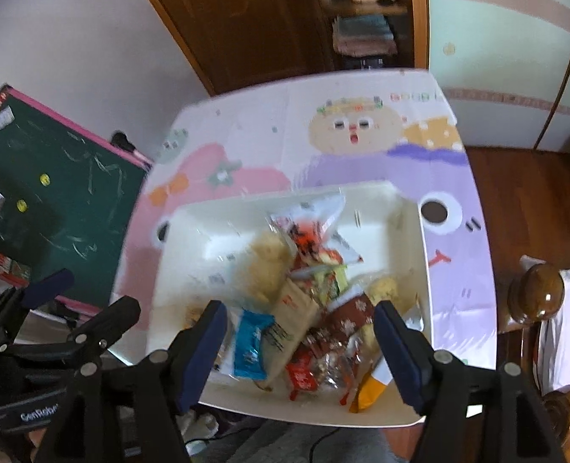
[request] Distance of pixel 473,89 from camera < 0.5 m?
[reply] No
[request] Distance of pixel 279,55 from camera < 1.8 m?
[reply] Yes
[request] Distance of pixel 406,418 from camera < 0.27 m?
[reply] Yes
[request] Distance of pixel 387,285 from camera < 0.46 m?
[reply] Yes
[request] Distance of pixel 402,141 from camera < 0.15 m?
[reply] No
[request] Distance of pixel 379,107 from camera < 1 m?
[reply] Yes
